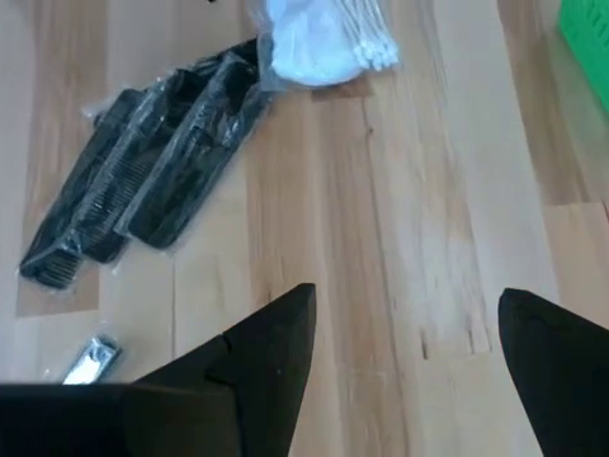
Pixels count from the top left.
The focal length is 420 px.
In image coordinates, the gripper lies on the following side of the swab packet: right.
Since the swab packet won't move, the combs must go to the right in the image to meet it.
For the swab packet versus the combs in the camera frame, the vertical direction is up.
